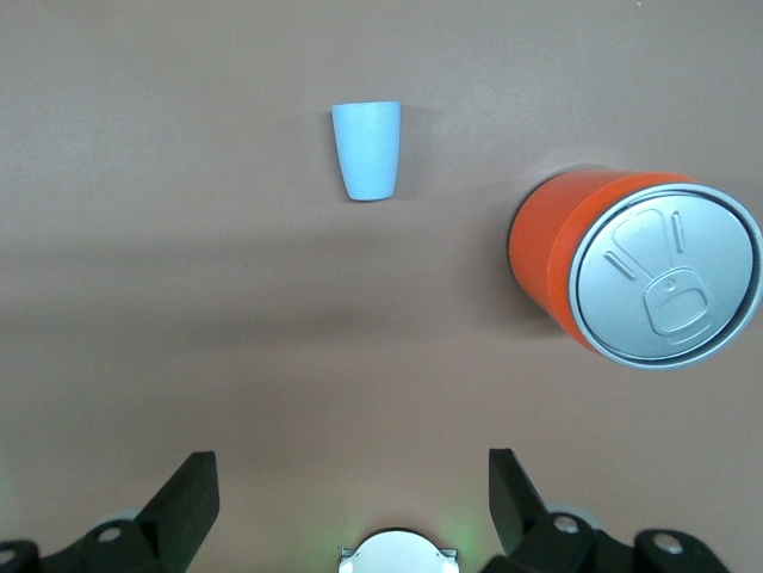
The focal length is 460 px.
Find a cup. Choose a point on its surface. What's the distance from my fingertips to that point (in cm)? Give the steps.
Where the fingertips would meet: at (354, 456), depth ≈ 16.4 cm
Cup: at (366, 128), depth ≈ 49.4 cm
Ahead = object depth - fingertip depth = 49.4 - 16.4 = 33.0 cm
Right of the fingertips ≈ -0.8 cm
Down from the fingertips ≈ -23.1 cm
Total distance = √(ahead² + right² + down²) = √(33.0² + (-0.8)² + (-23.1)²) = 40.3 cm
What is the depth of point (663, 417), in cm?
64.0
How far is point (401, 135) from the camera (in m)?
0.561
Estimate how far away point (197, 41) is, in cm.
54.3
